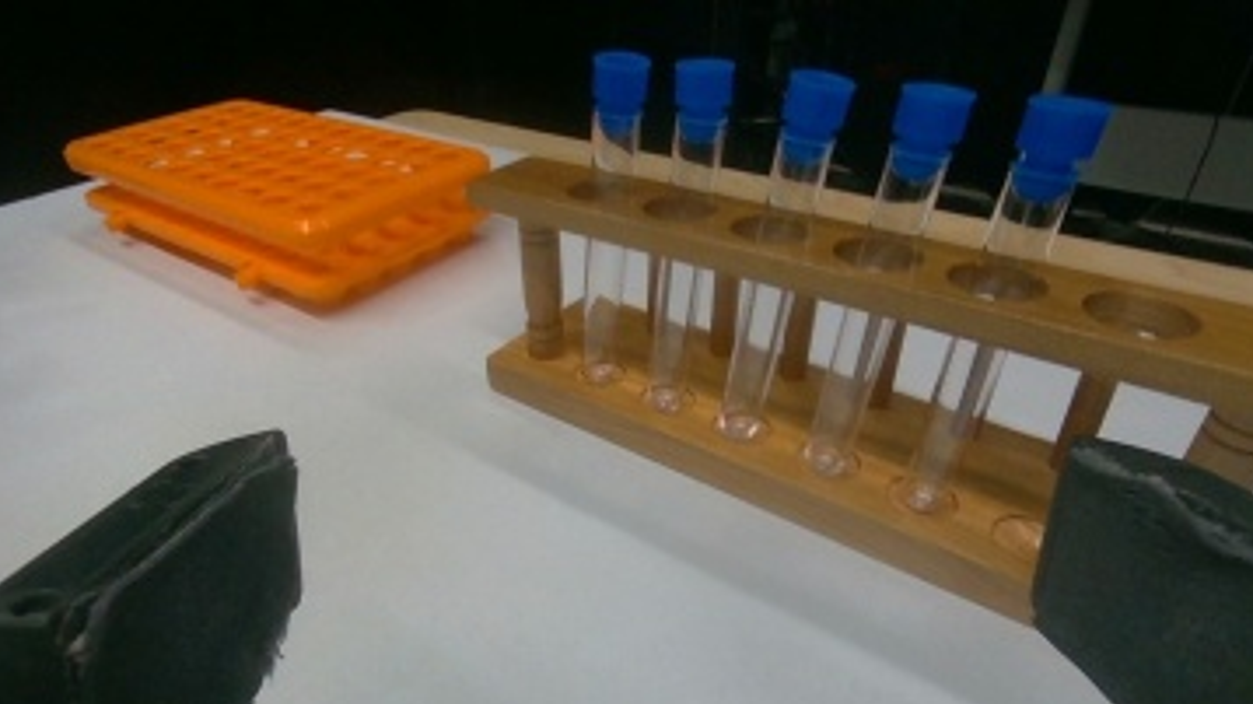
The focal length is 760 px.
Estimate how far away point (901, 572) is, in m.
0.222
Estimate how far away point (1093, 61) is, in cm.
159.2
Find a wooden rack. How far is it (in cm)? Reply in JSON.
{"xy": [1230, 355], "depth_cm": 15.5}
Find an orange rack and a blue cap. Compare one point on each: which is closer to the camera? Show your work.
Orange rack: pixel (306, 201), depth ≈ 35.4 cm
Blue cap: pixel (705, 75), depth ≈ 20.4 cm
Compare the depths: 20.4 < 35.4
Closer to the camera: blue cap
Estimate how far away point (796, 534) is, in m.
0.236
